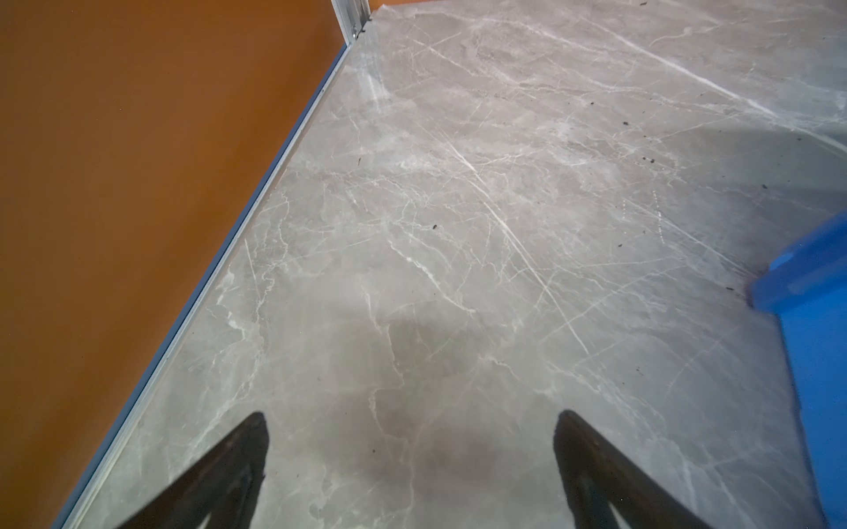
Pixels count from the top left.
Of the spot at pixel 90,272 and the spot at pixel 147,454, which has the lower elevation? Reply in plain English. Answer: It's the spot at pixel 147,454.
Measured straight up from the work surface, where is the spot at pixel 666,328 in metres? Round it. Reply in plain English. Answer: Its height is 0.00 meters.
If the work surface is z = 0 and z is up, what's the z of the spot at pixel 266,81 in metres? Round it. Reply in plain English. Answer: Its height is 0.02 meters.
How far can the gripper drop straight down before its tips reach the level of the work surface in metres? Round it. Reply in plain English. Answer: The tips are 0.08 meters up.
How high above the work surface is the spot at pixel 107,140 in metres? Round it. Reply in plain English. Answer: Its height is 0.08 meters.
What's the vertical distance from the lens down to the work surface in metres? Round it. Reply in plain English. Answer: The camera is at 0.19 meters.
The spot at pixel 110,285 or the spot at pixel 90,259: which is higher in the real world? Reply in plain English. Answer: The spot at pixel 90,259 is higher.
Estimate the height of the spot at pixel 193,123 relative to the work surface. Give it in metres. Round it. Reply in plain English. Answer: Its height is 0.05 meters.
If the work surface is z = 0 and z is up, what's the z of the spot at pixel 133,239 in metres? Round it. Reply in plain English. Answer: Its height is 0.03 meters.
